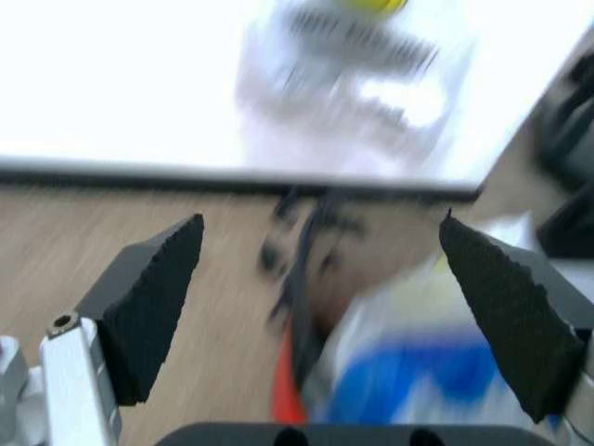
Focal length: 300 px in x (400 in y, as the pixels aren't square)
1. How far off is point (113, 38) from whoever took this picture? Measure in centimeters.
Around 51.8 centimeters
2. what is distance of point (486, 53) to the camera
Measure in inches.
Around 24.8 inches
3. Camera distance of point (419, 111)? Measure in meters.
Around 0.693 meters
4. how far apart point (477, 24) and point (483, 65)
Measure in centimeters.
Around 8.6 centimeters
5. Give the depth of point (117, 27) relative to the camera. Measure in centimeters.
Around 51.5 centimeters
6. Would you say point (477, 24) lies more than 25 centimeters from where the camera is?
Yes
